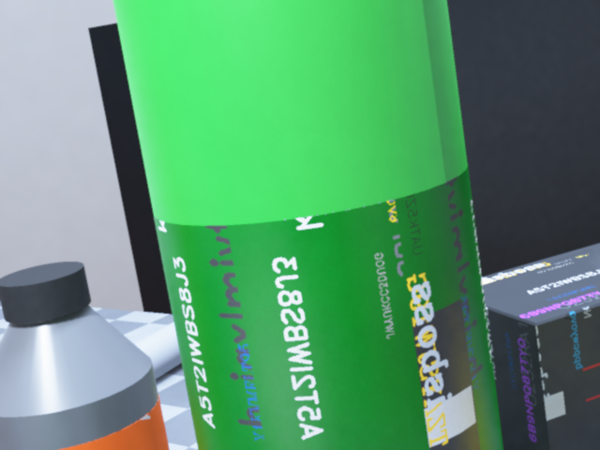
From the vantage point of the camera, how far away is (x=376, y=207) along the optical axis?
24.6 centimetres

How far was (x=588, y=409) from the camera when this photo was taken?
0.386m

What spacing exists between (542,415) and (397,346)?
0.149 meters

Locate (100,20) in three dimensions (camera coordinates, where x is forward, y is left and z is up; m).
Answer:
(3.087, 0.601, 0.618)

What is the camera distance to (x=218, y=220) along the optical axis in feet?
0.821

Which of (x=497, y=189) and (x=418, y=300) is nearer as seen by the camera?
(x=418, y=300)

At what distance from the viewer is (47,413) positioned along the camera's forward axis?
0.331 meters

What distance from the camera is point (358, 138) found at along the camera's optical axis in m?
0.242

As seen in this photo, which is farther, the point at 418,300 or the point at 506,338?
the point at 506,338

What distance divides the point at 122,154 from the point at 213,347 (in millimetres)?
911

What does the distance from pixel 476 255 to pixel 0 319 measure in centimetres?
62.6

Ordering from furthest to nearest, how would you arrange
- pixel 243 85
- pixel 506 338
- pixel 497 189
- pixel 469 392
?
pixel 497 189
pixel 506 338
pixel 469 392
pixel 243 85

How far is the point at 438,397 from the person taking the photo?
261 mm

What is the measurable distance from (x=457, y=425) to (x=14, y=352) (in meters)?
0.157

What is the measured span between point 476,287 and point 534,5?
579 millimetres

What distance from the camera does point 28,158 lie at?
9.948 ft

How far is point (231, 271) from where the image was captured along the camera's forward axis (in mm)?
252

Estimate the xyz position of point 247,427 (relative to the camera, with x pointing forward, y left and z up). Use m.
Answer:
(0.263, 0.014, -0.052)

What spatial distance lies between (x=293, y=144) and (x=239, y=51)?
2.5cm

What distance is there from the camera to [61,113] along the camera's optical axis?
306.3 centimetres

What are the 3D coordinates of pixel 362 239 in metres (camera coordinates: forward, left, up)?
(0.246, -0.015, -0.004)

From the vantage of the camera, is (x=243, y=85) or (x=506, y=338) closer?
(x=243, y=85)

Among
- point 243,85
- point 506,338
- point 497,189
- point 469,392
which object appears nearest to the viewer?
point 243,85
